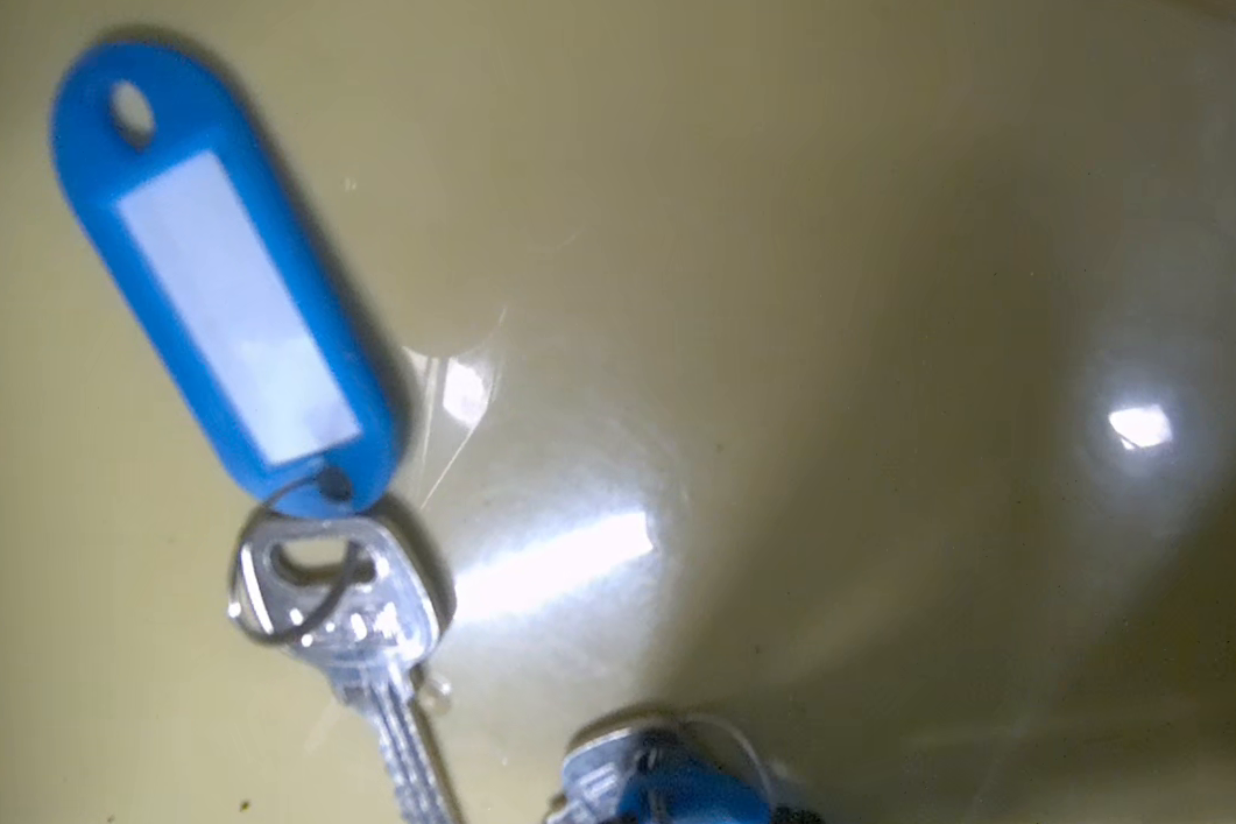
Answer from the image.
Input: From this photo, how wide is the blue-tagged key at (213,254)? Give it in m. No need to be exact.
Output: 0.02 metres
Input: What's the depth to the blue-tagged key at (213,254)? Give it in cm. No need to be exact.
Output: 8 centimetres
